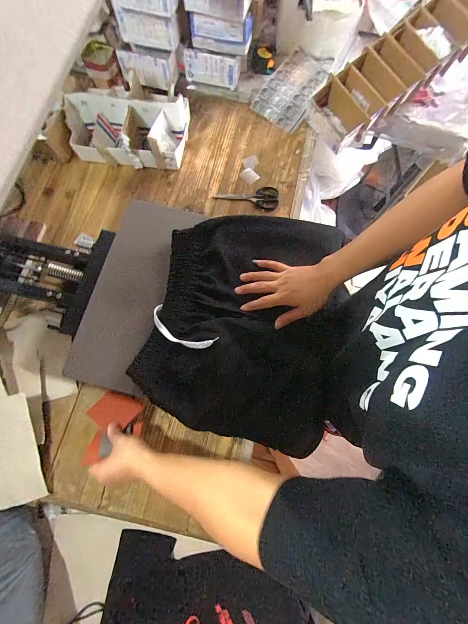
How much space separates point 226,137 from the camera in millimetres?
749

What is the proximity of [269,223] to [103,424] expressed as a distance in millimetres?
525

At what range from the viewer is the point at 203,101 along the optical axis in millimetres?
813

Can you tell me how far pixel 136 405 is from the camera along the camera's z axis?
52.3 cm

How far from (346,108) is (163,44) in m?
0.571

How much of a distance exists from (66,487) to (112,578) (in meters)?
0.251

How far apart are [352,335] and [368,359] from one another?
0.045 metres

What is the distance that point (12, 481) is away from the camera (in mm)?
487

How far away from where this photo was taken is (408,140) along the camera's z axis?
2.597ft

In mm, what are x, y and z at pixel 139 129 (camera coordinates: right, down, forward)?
(-276, -530, 704)

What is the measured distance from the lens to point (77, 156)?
0.717 m

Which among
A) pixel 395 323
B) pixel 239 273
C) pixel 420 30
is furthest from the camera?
pixel 420 30

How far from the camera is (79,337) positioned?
0.488 m

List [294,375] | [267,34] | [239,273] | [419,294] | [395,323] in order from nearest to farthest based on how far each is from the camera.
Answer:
1. [419,294]
2. [395,323]
3. [294,375]
4. [239,273]
5. [267,34]

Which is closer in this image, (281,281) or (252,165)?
(281,281)

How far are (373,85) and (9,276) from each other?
1.092 metres

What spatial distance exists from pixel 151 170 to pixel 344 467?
4.941 feet

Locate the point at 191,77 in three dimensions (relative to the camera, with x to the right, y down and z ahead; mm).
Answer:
(-135, -742, 764)

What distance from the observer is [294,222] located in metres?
0.507

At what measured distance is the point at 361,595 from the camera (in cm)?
111.3

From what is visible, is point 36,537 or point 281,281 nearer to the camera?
point 281,281

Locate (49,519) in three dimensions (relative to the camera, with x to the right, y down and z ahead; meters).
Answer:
(-0.437, 0.493, 0.574)

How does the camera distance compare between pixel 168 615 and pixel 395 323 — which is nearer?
pixel 395 323
